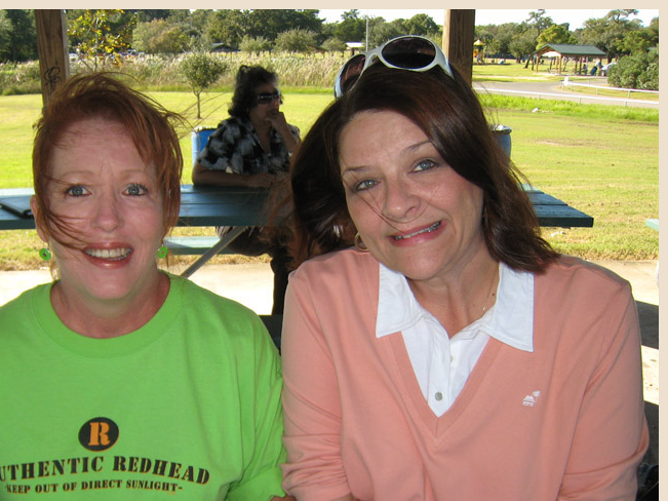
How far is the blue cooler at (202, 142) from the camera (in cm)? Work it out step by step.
Edge pixels: (212, 127), (192, 163)
Physical size ≈ 33.9 cm
Size in the image = √((212 - 192)² + (163 - 127)²) = 41 px
Focal length ≈ 670 px
Distance from the camera = focal length · physical size / size in the image = 670 · 33.9 / 41 = 554.0 cm
